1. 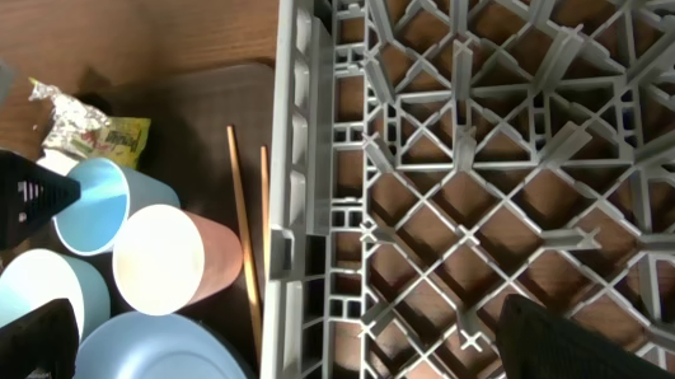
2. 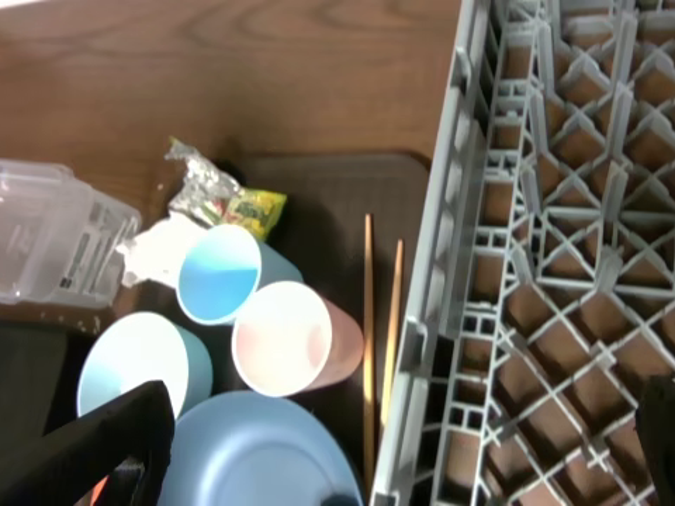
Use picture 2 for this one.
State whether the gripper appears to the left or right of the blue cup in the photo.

right

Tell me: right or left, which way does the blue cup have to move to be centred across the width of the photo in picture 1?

right

